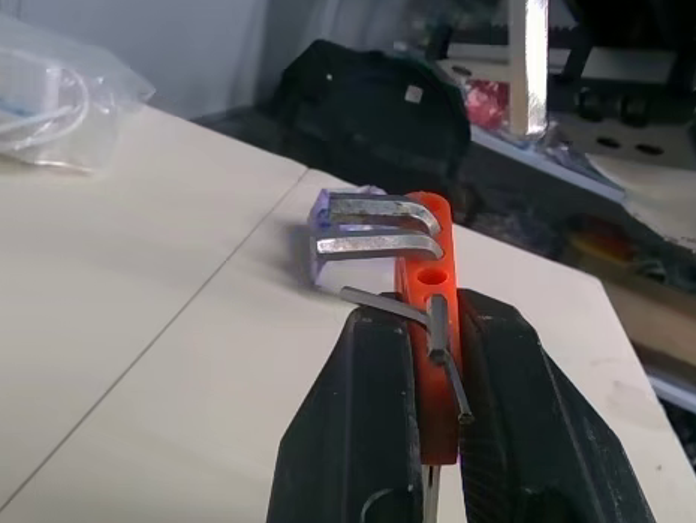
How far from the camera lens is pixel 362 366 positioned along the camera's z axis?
71mm

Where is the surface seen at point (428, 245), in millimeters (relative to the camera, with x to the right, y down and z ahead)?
(12, -2, 88)

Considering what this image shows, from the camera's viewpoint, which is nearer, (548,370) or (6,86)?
(548,370)

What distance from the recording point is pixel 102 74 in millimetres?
563

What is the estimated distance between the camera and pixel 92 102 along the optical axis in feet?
1.67

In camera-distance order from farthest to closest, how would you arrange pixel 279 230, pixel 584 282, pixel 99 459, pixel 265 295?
1. pixel 584 282
2. pixel 279 230
3. pixel 265 295
4. pixel 99 459

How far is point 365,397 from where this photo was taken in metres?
0.07

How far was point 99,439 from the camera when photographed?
281 mm

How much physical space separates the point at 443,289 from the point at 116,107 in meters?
0.50

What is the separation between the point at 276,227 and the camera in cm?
54.4

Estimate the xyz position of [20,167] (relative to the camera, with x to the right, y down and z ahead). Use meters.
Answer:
(-0.263, -0.076, 0.482)

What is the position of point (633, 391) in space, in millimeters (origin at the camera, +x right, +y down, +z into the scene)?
(249, 114, 505)

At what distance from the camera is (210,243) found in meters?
0.48

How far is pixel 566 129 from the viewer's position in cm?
15.0

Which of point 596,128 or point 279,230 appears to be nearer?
point 596,128

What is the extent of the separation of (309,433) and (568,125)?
0.373ft

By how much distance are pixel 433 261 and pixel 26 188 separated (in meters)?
0.45

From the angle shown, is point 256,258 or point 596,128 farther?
point 256,258

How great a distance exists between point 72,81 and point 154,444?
1.153 ft

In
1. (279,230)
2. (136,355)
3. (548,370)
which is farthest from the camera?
(279,230)

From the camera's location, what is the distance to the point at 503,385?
6.9 centimetres

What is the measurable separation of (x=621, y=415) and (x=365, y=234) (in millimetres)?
450

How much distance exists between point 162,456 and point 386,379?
247 mm
